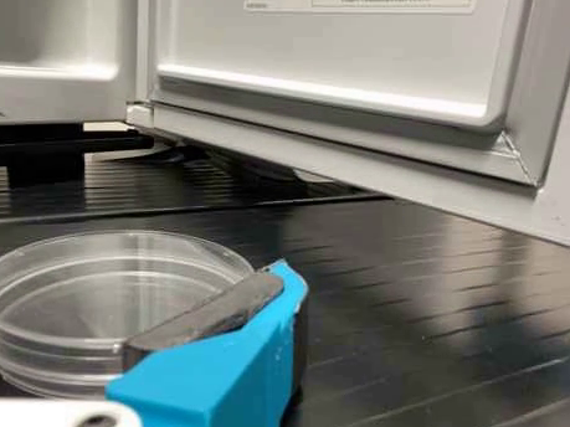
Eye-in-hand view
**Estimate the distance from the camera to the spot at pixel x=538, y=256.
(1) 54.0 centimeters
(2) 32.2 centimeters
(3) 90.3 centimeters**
2

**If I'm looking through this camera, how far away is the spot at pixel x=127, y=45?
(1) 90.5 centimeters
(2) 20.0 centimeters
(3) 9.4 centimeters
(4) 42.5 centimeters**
4

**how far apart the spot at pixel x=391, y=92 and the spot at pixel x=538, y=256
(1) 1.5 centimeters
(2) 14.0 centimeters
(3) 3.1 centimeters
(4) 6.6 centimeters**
2

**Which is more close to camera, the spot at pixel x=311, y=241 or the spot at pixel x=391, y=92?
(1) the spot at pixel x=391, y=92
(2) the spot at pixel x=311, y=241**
1

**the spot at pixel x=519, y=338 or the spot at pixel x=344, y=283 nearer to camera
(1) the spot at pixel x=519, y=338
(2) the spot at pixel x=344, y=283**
1

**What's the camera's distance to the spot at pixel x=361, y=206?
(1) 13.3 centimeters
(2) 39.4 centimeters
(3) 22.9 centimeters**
2

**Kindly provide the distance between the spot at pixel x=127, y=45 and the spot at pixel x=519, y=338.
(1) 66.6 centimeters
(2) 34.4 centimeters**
2

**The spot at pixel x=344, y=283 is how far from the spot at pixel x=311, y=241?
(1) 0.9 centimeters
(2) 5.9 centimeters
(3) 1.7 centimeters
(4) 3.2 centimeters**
2

